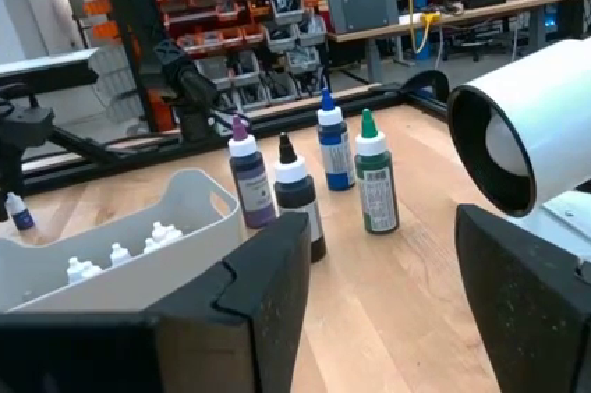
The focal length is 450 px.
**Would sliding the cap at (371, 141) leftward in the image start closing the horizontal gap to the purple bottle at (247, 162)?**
yes

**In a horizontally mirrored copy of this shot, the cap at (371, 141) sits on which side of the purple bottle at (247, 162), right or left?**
left

